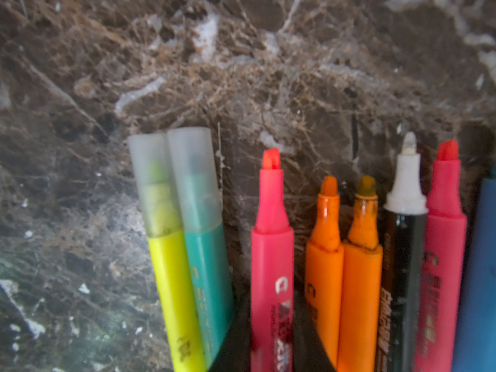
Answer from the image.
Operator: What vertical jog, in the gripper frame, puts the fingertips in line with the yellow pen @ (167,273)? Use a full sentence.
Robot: In the gripper frame, the yellow pen @ (167,273)'s up/down displacement from the approach line is 0.024m up.
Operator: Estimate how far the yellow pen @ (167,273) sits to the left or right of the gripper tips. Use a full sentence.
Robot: Compared with the fingertips, the yellow pen @ (167,273) sits off to the side by 0.040m left.
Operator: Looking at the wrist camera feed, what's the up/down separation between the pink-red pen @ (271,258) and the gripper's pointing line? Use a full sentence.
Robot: The tool-frame vertical offset from the gripper line to the pink-red pen @ (271,258) comes out to 0.038m up.
